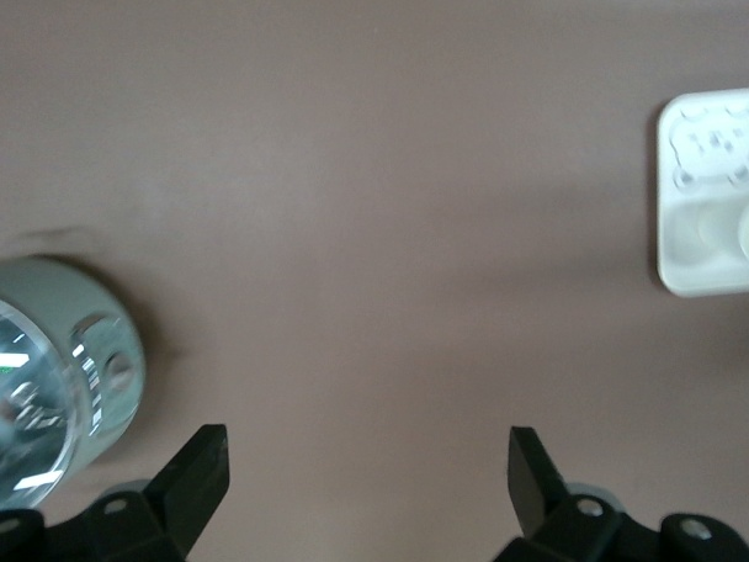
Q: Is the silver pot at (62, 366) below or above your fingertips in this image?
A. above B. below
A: A.
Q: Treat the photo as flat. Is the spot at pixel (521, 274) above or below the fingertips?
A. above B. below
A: A.
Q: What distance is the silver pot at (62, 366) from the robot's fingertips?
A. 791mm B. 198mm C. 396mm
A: C.
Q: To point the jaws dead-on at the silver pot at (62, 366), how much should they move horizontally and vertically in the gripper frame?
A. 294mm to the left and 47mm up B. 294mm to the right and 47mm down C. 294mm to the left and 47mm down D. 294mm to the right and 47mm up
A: C.
